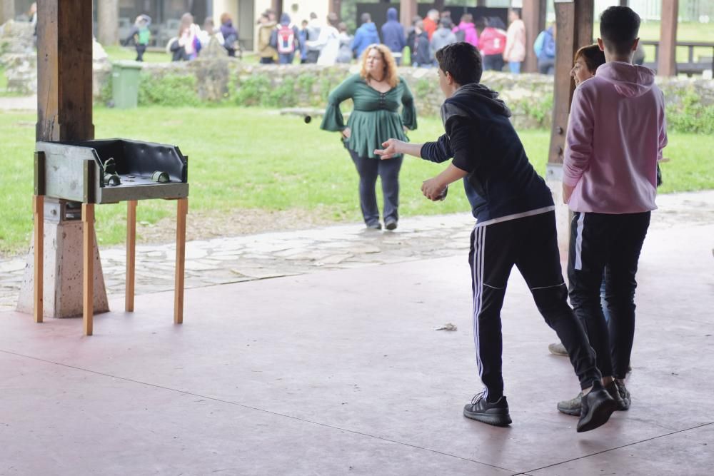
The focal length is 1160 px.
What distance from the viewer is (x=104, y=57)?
25.8 metres

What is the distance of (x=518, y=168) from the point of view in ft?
16.0

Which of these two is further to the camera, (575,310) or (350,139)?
(350,139)

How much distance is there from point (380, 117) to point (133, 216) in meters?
4.14

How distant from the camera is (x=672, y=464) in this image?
4.54 meters

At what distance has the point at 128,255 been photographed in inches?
296

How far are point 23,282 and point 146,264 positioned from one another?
81.4 inches

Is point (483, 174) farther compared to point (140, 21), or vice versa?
point (140, 21)

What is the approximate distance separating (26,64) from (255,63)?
5.40m

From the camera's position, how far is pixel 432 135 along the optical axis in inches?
801

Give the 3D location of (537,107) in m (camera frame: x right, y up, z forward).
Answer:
(3.56, 2.57, 22.80)

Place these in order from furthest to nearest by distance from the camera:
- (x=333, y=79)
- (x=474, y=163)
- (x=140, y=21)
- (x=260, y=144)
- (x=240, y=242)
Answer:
(x=140, y=21), (x=333, y=79), (x=260, y=144), (x=240, y=242), (x=474, y=163)

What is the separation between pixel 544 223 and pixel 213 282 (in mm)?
4187

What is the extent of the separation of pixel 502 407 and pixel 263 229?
267 inches

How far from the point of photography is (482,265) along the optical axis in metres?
4.91

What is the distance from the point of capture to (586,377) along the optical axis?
193 inches

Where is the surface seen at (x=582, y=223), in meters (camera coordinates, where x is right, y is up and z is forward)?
(0.99, 0.06, 5.09)

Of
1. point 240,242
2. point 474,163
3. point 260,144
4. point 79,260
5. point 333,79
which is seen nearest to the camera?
point 474,163

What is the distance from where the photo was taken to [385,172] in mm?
11234

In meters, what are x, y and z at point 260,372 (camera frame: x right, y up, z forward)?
(-0.50, -0.69, 5.94)

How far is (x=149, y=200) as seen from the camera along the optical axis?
13188mm

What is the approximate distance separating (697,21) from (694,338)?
3603 centimetres

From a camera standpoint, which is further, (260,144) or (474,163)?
(260,144)
